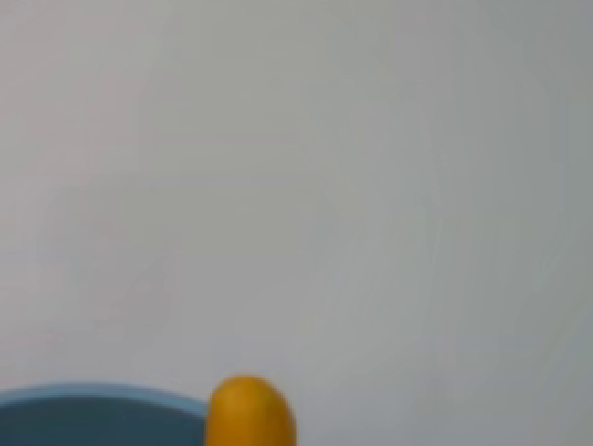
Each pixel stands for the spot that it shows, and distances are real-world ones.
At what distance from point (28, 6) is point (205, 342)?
219 mm

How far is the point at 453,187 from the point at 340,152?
4.5 centimetres

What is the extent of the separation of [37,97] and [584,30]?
0.22 meters

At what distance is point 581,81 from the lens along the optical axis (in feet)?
1.36

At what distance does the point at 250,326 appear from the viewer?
0.36m

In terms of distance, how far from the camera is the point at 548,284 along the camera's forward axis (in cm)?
35.8

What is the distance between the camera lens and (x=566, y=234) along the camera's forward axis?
370 mm

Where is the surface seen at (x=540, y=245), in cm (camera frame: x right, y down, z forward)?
(7.9, 0.7, 36.9)

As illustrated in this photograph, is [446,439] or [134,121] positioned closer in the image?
[446,439]

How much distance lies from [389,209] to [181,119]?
97mm

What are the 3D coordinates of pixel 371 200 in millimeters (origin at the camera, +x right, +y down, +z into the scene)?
(26, -8, 392)

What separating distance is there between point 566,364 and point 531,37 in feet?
0.49

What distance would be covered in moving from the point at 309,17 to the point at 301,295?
0.15 metres

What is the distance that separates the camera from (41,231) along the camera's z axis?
1.331 ft

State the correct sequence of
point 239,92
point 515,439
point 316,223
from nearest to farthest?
point 515,439 < point 316,223 < point 239,92

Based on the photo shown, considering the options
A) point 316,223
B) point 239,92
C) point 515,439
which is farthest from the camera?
point 239,92

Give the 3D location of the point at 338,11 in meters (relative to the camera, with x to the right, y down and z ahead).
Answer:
(0.017, -0.088, 0.463)

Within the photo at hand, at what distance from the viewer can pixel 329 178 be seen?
0.40 metres

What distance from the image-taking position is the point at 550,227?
1.223ft

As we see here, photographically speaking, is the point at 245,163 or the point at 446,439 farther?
the point at 245,163

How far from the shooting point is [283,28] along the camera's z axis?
18.20 inches

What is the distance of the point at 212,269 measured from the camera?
382mm
